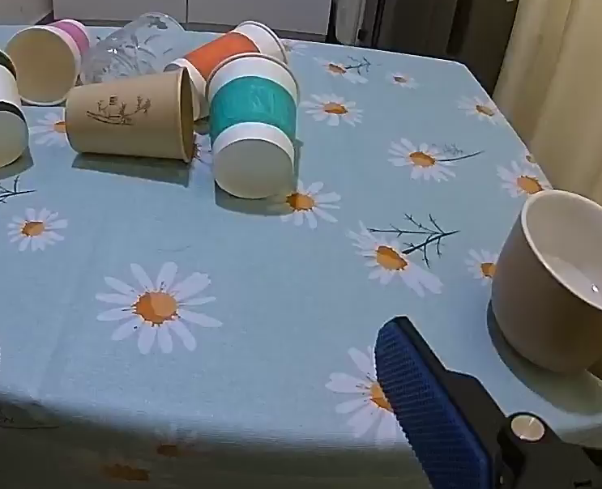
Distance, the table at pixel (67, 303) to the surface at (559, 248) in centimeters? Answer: ~31.0 cm
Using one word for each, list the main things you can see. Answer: Cups, mug, tablecloth, gripper, curtain
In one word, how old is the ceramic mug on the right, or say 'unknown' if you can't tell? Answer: Unknown
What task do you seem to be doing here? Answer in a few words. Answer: Picking up or sorting cups
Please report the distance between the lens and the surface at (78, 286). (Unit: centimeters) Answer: ~26.2 cm
